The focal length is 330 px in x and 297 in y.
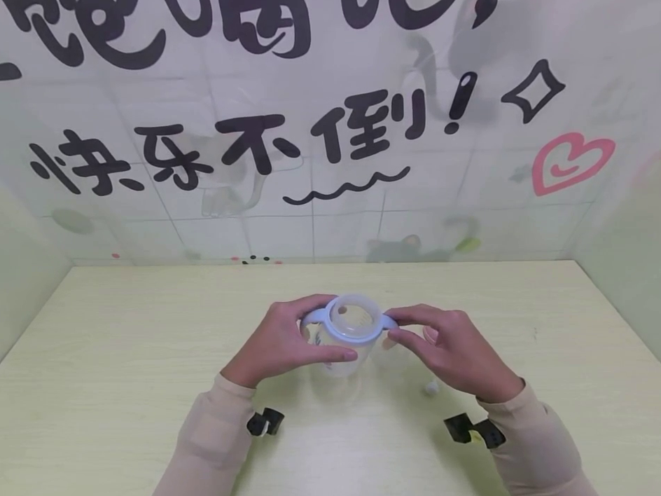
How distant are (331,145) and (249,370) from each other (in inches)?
13.22

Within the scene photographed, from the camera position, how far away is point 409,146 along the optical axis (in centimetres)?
49.4

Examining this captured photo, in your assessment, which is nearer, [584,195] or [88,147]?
[88,147]

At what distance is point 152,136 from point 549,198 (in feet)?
2.034

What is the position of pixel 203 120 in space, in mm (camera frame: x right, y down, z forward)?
(-167, -184, 430)

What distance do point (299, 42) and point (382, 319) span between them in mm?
353

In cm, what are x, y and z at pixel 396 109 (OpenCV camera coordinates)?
(8.7, -20.4, 44.9)

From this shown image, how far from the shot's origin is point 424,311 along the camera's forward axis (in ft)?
1.195

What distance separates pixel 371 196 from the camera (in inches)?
21.83

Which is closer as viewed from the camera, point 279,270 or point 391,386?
point 391,386

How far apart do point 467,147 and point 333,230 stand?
0.839ft

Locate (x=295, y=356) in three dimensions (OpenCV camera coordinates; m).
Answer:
(-0.038, 0.129, 0.359)

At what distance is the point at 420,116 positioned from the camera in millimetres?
460

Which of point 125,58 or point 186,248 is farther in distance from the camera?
point 186,248

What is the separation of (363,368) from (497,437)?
8.18 inches

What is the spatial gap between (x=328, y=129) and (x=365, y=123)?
49mm

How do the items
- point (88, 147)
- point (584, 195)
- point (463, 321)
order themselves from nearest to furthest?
point (463, 321)
point (88, 147)
point (584, 195)

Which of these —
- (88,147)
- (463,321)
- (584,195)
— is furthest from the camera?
(584,195)

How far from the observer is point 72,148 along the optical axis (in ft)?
1.447

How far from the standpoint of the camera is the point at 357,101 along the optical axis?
42.2 centimetres

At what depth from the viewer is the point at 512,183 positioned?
0.544m

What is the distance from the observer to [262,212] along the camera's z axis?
557mm

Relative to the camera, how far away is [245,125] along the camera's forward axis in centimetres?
43.8
